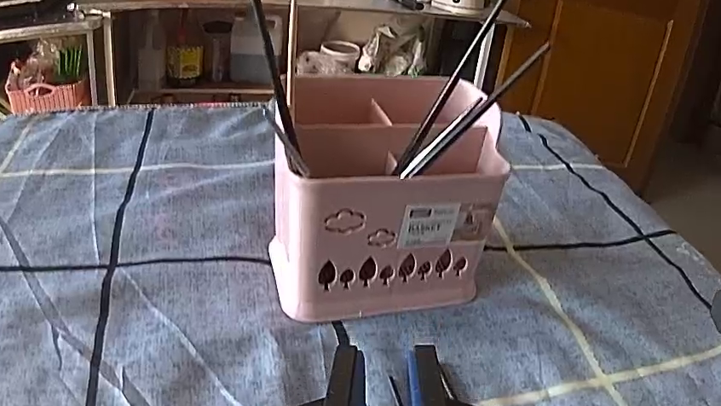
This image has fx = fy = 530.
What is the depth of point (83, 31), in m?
1.034
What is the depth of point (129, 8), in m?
1.061
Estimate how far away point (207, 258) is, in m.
0.384
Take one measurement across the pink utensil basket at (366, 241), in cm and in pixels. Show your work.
Actual size ≈ 17.1 cm
Opposite edges: (387, 312), (393, 77)
Size in the image = sqrt((393 - 387)^2 + (312 - 77)^2) = 235 px
